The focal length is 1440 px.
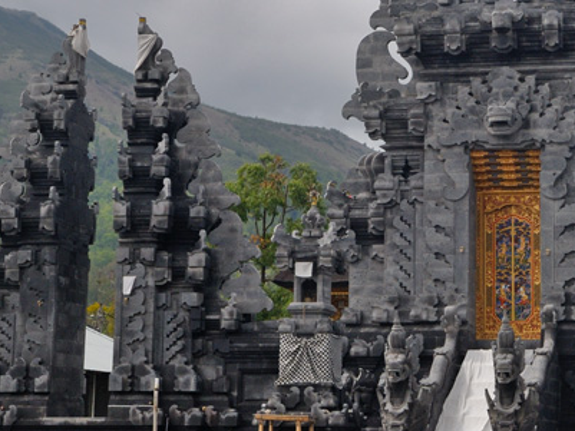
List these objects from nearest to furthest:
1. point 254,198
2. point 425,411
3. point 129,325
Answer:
point 425,411 → point 129,325 → point 254,198

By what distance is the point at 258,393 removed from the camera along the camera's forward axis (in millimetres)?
24862

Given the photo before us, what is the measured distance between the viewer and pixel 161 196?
2540 centimetres

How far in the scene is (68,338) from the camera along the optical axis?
85.5ft

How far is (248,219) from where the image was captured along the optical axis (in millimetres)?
51969

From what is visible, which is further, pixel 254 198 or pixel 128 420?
pixel 254 198

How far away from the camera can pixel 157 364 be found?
25.2 metres

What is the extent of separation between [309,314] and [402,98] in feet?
17.1

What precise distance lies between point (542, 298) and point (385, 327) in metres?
2.79

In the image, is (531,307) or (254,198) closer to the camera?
(531,307)

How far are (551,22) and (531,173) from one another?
271 centimetres

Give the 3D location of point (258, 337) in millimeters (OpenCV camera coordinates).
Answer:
(-471, 2061, 24927)

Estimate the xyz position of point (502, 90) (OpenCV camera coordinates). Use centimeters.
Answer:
(374, -217, 2493)

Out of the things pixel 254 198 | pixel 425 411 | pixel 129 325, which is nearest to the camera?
pixel 425 411

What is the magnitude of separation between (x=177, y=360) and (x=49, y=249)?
2.99 meters

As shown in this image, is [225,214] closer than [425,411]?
No

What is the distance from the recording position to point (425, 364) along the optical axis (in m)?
24.3

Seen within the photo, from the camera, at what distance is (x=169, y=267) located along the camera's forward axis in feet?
82.9

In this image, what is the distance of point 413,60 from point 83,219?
21.7 feet

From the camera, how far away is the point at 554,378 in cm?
2274

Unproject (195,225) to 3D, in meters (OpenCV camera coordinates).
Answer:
(-1.56, 0.16, 25.24)

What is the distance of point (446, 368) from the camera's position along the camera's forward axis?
2273 cm

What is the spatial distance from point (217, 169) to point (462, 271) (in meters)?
5.01
